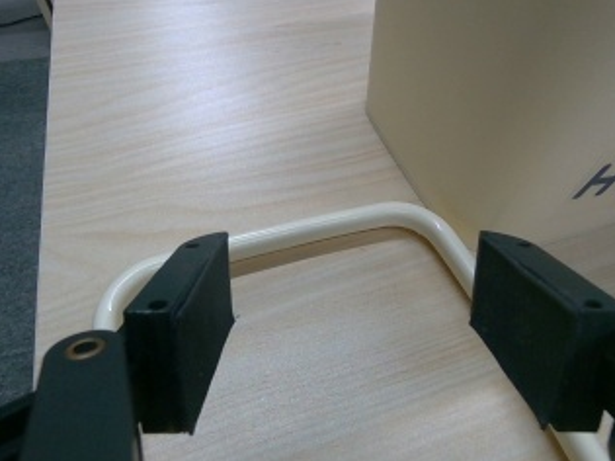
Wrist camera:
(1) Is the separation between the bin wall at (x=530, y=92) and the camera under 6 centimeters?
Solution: no
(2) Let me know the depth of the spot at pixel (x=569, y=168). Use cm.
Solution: Depth: 15.8 centimeters.
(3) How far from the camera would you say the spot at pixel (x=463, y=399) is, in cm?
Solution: That's 16.3 centimeters.
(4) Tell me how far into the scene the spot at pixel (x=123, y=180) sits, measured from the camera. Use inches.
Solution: I'd estimate 9.0 inches.
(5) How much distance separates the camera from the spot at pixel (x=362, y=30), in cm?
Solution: I'd say 33.6 centimeters.
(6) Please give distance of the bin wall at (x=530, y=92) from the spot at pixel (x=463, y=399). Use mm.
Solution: Around 115 millimeters.
